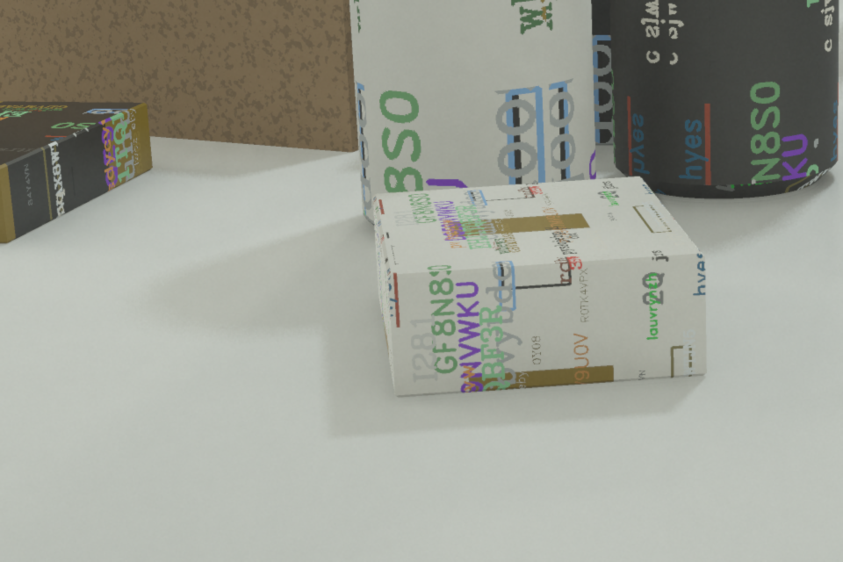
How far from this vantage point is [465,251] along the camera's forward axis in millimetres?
464

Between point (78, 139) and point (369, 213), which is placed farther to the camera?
point (78, 139)

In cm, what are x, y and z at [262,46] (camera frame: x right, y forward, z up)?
(-6.0, 73.4, 8.8)

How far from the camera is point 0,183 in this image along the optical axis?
61.2 cm

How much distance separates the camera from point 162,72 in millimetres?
763

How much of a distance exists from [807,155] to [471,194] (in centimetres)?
15.1

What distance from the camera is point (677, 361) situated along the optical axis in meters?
0.457

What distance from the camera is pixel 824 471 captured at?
15.65 inches

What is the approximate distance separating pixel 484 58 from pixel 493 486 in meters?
0.199

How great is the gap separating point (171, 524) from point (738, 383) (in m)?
0.142

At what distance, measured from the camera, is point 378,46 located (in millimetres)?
579

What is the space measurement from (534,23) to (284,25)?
0.590 ft

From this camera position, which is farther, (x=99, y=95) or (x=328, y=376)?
(x=99, y=95)

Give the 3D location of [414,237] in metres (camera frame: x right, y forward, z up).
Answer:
(-0.002, 0.479, 0.011)

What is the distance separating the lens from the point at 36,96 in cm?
80.2

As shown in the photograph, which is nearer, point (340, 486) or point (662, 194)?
point (340, 486)

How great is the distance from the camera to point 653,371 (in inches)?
18.00
